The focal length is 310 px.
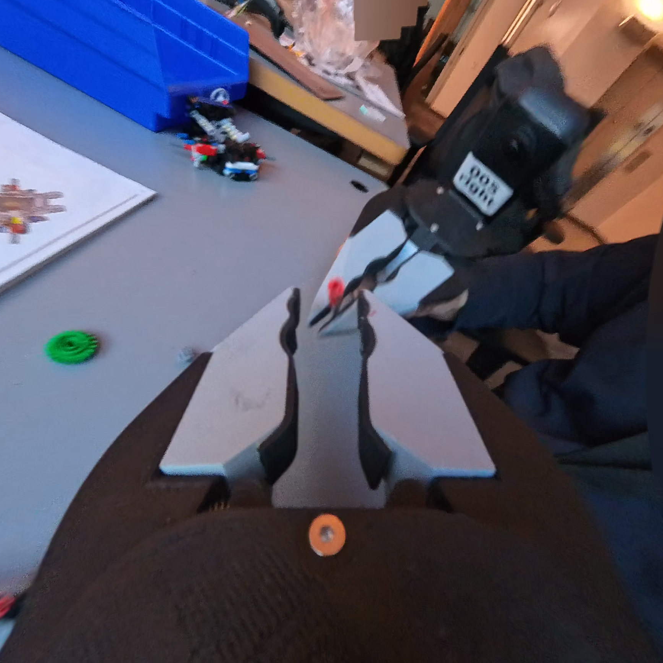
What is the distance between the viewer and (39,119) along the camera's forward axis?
0.918 ft

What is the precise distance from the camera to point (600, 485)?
0.21 m

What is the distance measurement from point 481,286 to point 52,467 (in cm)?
41.0

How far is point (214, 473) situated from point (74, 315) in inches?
7.45

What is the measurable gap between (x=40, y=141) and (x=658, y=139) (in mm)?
6156

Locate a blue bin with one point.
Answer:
(102, 34)

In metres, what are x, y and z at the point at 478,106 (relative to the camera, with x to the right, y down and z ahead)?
(0.511, -0.786, 1.046)

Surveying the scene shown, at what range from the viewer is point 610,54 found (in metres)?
3.70

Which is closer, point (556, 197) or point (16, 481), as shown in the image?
point (16, 481)

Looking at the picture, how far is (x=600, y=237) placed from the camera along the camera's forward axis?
4361mm

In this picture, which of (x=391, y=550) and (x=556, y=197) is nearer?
(x=391, y=550)

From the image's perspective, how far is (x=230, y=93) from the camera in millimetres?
431

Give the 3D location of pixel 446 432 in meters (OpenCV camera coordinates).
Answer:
(0.026, 0.023, 0.072)

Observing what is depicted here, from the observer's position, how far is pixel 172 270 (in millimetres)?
242

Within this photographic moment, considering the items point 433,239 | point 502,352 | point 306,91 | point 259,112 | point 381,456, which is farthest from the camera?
point 259,112

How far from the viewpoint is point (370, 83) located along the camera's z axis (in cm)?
78.6

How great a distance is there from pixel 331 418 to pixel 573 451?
182 mm

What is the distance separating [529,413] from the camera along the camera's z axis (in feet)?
0.95
